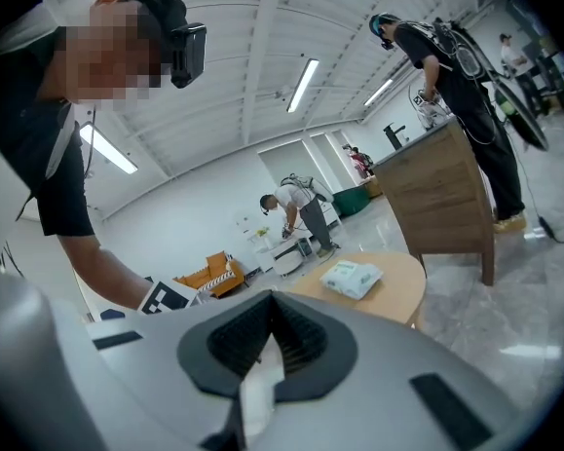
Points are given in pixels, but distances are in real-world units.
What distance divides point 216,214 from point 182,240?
90.7 centimetres

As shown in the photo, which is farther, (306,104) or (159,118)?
(306,104)

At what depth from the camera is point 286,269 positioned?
2078mm

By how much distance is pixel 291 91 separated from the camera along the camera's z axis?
232.5cm

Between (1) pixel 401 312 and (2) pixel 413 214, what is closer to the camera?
(1) pixel 401 312

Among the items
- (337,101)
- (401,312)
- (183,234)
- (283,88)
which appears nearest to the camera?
(401,312)

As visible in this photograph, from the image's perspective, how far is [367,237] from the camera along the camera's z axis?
6.238 feet

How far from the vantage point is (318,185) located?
191.5cm

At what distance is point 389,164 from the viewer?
1.937 feet

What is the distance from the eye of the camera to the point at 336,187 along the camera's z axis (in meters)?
4.001

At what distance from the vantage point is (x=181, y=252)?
2.665m

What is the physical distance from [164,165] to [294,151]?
3.263 meters

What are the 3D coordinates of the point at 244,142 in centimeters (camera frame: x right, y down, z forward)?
(-90.8, -199.2, 315.6)

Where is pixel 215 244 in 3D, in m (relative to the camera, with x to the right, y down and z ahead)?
(-1.382, 0.416, 2.889)

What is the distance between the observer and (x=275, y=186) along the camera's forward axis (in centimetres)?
345.0

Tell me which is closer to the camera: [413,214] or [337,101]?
[413,214]

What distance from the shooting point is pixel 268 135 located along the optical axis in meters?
3.376

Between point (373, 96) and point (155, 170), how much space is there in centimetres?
613.2

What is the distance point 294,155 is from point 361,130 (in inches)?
135.40

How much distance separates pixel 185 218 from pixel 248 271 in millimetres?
1762

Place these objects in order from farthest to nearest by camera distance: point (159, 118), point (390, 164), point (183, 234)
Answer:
point (183, 234)
point (159, 118)
point (390, 164)

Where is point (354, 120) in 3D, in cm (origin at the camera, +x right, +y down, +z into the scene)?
(286.0, -408.7, 463.8)

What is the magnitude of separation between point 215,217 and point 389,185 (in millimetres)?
3029
